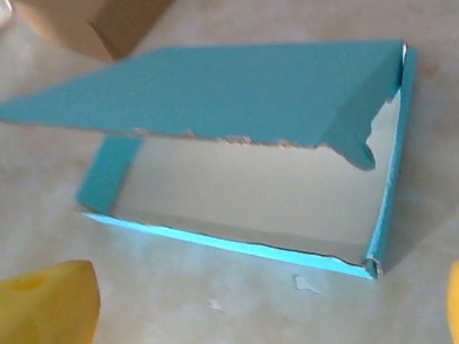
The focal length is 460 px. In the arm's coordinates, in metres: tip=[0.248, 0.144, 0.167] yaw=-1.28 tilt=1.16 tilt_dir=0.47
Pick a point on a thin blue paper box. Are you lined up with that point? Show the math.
Thin blue paper box: at (203, 130)
Spot straight below the gripper: below the picture
Gap right in the picture ≈ -0.044 m
Gap up in the picture ≈ 0.076 m
Picture right, in the arm's axes = (cos(yaw), sin(yaw)) = (cos(-1.28), sin(-1.28)) = (0.287, -0.958)
Picture up, in the arm's axes = (-sin(yaw), cos(yaw)) = (0.958, 0.287)
Move = gap right × picture right + gap up × picture up = -0.044 × (0.287, -0.958) + 0.076 × (0.958, 0.287) = (0.060, 0.064) m
New position = tip + move = (0.248, 0.144) + (0.060, 0.064) = (0.308, 0.208) m
Length of the move = √(0.060² + 0.064²) = 0.088 m
Lined up (within 0.02 m)? 0.088 ≥ 0.02, so no
